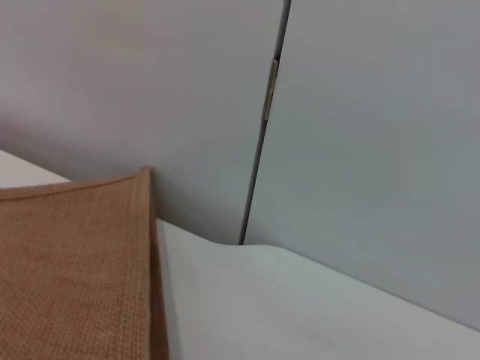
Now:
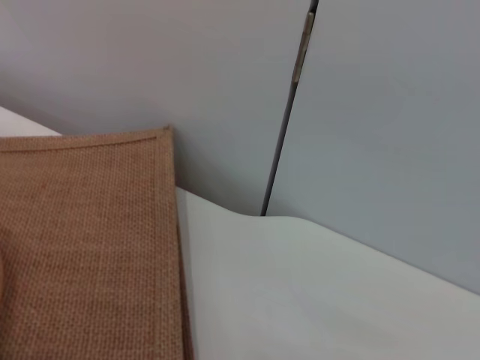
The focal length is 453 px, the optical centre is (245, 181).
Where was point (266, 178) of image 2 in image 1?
[242, 207]
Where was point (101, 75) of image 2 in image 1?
[86, 113]
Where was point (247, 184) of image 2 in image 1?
[225, 213]
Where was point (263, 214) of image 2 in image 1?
[241, 241]
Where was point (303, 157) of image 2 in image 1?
[275, 187]
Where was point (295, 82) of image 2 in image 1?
[265, 119]
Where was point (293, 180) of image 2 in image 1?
[267, 209]
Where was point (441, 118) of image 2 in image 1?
[395, 152]
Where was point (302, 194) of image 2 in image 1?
[276, 222]
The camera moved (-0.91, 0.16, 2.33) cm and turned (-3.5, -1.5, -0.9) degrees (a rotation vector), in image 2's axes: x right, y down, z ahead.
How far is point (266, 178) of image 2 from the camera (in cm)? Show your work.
In image 1: (242, 207)
Lens distortion: small
Without the rotation = (242, 207) rotated by (3.5, 1.5, 0.9) degrees = (254, 179)
Shift in x = 254 - 266 = -12 px
Pixels from centre = 254 - 245 = 9 px
Depth = (focal length × move right - pixels from centre × move ahead) / shift = (453 × (-0.91) - 9 × 2.33) / (-12) = (-412.23 - 20.97) / (-12) = -433.2 / (-12) = 36.1 cm
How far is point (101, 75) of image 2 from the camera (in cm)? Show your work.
In image 1: (86, 113)
Lens distortion: small
Without the rotation = (86, 113) rotated by (3.5, 1.5, 0.9) degrees = (99, 83)
Shift in y = 83 - 75 = 8 px, too small to triangulate
Depth by eye ≈ 37.2 cm
